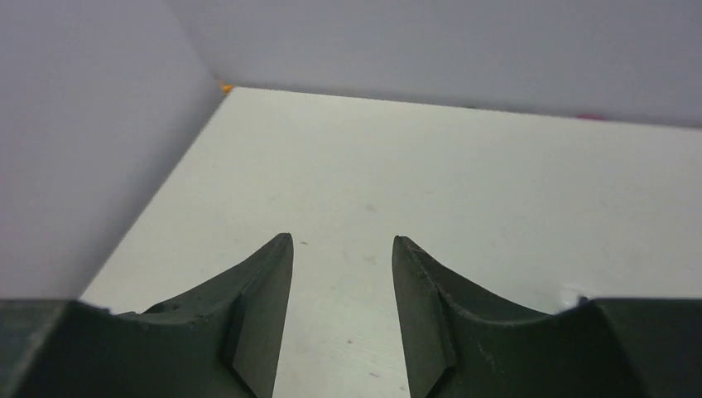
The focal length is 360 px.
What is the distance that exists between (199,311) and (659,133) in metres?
0.75

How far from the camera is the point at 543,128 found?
65.1 centimetres

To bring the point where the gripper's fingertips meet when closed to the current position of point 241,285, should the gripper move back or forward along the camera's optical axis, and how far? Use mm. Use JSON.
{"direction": "back", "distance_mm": 61}

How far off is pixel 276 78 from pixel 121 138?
378 mm

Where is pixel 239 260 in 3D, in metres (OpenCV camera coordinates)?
(-0.197, 0.113, 0.650)

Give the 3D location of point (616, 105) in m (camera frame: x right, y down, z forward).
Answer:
(0.436, -0.150, 0.577)

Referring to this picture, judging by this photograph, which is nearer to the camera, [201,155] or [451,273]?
[451,273]

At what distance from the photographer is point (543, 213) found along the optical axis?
1.831ft

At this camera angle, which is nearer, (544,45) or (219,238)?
(544,45)

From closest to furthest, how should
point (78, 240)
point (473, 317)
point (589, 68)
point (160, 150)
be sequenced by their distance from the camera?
point (473, 317) → point (589, 68) → point (78, 240) → point (160, 150)

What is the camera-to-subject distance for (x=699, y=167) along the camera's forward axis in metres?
0.54

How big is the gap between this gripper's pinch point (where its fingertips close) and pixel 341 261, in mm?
456

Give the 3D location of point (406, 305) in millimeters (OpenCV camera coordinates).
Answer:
(18, 34, 113)

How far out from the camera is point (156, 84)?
0.76 metres

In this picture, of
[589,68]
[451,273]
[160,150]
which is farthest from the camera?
[160,150]

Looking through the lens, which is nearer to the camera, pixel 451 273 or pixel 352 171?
pixel 451 273

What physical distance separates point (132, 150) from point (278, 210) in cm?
34.5

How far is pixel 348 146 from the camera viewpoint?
0.74 m

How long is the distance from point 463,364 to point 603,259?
556mm

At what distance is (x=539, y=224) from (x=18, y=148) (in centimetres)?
84.2

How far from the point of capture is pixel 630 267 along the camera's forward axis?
19.03 inches

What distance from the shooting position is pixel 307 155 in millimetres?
758

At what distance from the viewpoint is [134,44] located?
0.70 meters

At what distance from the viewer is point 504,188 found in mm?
599

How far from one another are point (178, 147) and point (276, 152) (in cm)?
25.3

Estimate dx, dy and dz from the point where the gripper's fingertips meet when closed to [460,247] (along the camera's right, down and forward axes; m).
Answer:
(0.178, 0.058, 0.410)

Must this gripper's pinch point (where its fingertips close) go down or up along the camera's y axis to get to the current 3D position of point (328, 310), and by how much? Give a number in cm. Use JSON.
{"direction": "down", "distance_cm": 15.5}
